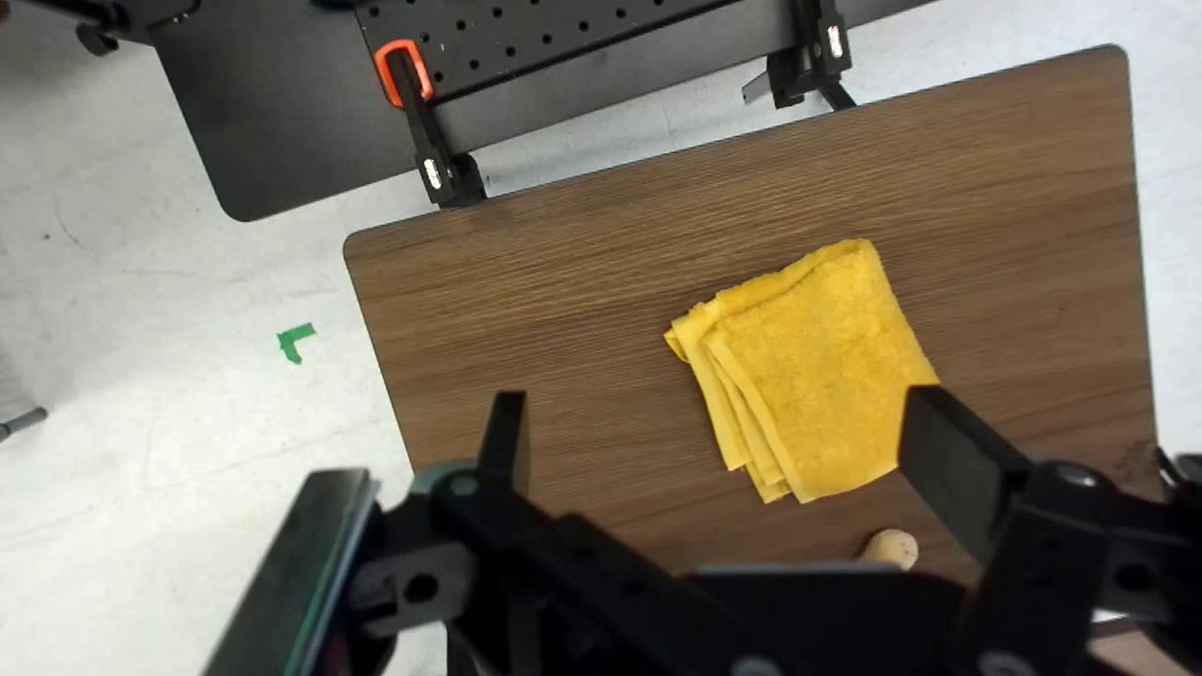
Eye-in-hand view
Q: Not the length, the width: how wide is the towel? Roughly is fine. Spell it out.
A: eighteen centimetres
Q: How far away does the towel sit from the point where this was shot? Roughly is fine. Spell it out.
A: fifty-six centimetres
